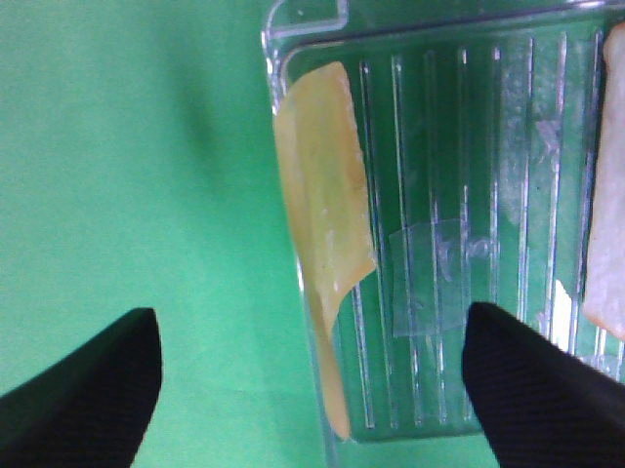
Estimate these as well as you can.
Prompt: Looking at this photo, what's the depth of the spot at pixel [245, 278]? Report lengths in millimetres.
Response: About 197 mm

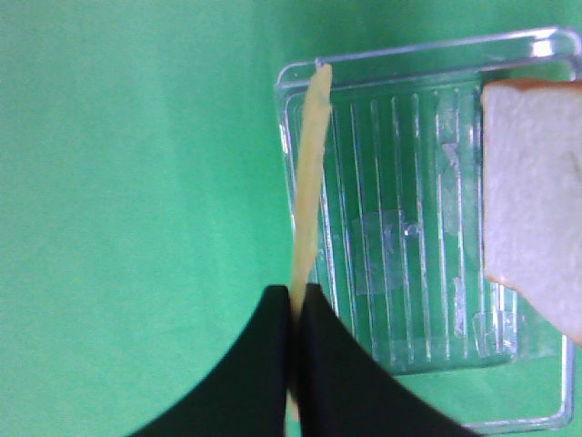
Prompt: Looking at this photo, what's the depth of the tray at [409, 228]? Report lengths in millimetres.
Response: About 266 mm

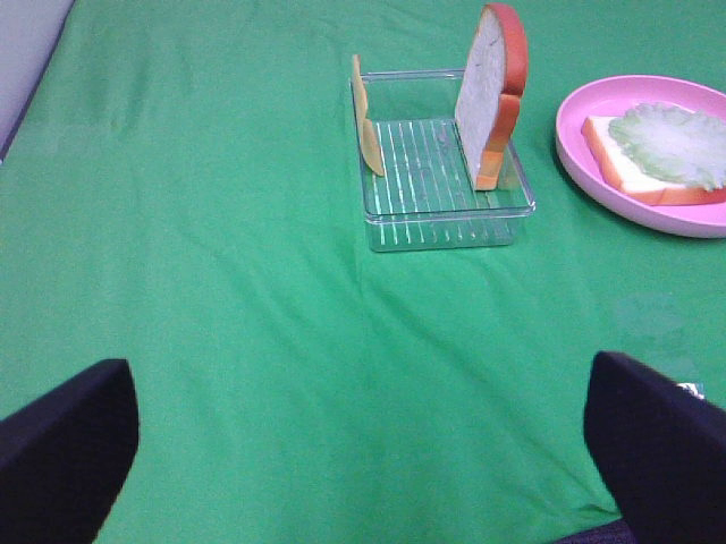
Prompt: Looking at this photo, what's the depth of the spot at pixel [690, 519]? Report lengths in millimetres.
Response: About 88 mm

